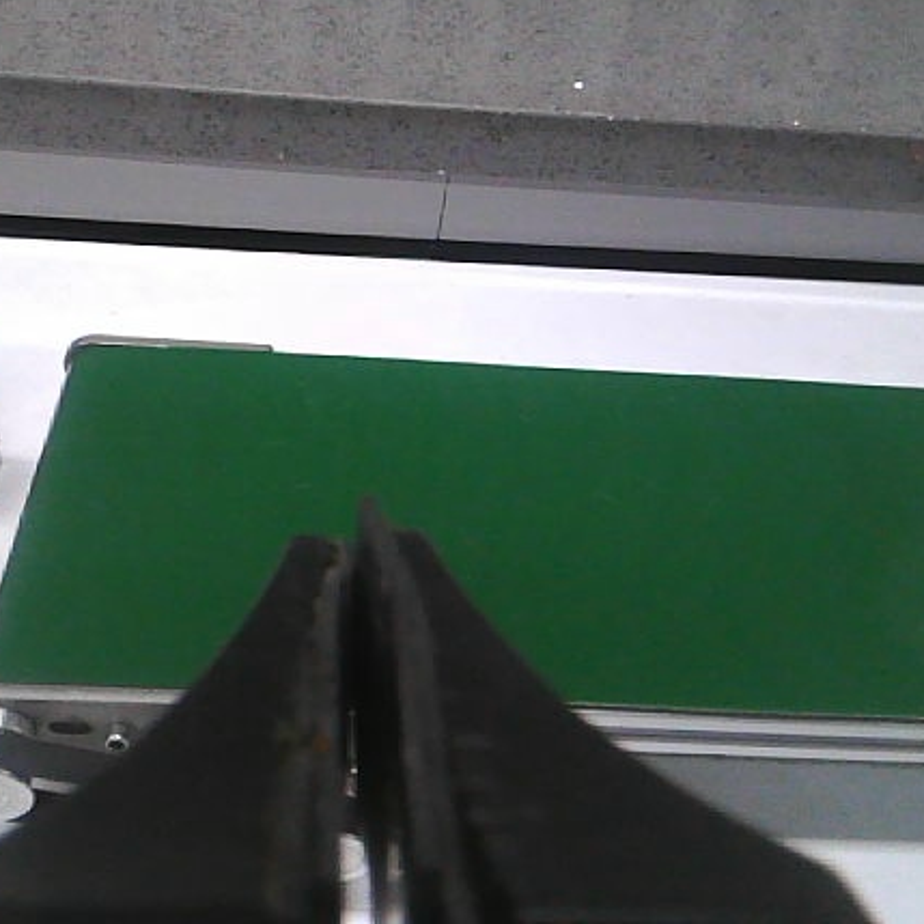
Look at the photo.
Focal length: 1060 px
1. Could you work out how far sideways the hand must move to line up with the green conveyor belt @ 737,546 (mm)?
Right by 134 mm
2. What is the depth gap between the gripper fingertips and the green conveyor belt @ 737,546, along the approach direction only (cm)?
About 21.6 cm
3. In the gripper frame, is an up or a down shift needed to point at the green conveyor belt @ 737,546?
Down
